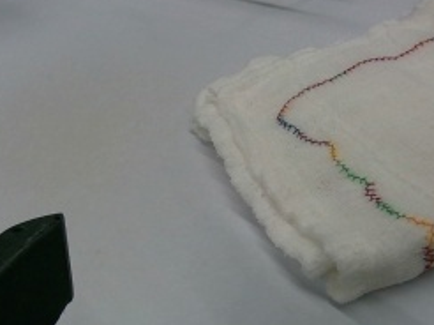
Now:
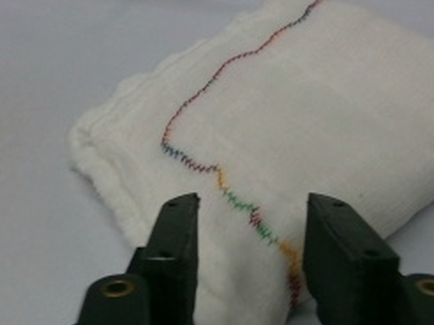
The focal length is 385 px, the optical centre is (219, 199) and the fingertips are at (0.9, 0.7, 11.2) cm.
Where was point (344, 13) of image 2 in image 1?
out of view
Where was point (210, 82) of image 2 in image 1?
[340, 75]
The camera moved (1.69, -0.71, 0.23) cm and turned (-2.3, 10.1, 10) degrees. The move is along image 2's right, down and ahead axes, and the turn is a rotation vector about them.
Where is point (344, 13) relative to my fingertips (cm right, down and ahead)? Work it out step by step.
In image 1: out of view, so can't triangulate
Depth ≈ 16.9 cm
Right of the camera = (x − centre x) × depth / focal length = (344 − 219) × 16.9 / 385 = 5.5 cm
Down from the camera = (y − centre y) × depth / focal length = (13 − 199) × 16.9 / 385 = -8.2 cm
From the fingertips = (right, down, depth) − fingertips = (5.5, -8.2, 16.9) − (0.9, 0.7, 11.2) = (4.6, -8.9, 5.7) cm
Would closing now pinch that exact spot? no
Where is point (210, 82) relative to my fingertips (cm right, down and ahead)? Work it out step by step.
In image 1: (340, 75)
Lens distortion: small
Corrected for the turn = (340, 75) rotated by (2.3, -10.1, -10) degrees = (246, 49)
Shift in x = 246 − 210 = 36 px
Pixels from centre = 246 − 219 = 27 px
Depth = (focal length × move right − pixels from centre × move ahead) / shift = (385 × 1.69 − 27 × 0.23) / 36 = (650.65 − 6.21) / 36 = 644.44 / 36 = 17.9 cm
Right of the camera = (x − centre x) × depth / focal length = (210 − 219) × 17.9 / 385 = -0.4 cm
Down from the camera = (y − centre y) × depth / focal length = (82 − 199) × 17.9 / 385 = -5.4 cm
From the fingertips = (right, down, depth) − fingertips = (-0.4, -5.4, 17.9) − (0.9, 0.7, 11.2) = (-1.3, -6.1, 6.7) cm
Would closing now pinch that exact spot? no
